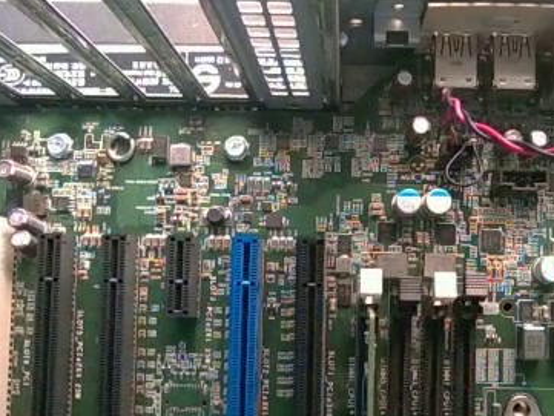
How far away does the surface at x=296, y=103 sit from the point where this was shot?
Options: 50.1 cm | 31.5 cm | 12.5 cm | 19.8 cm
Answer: 19.8 cm
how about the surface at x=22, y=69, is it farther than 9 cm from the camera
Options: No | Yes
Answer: Yes
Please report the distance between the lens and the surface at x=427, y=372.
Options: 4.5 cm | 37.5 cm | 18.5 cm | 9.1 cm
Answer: 18.5 cm
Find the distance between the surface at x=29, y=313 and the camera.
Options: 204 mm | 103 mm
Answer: 204 mm
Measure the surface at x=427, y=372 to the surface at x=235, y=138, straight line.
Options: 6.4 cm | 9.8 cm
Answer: 9.8 cm
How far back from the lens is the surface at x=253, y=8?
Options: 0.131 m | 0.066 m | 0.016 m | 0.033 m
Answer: 0.131 m
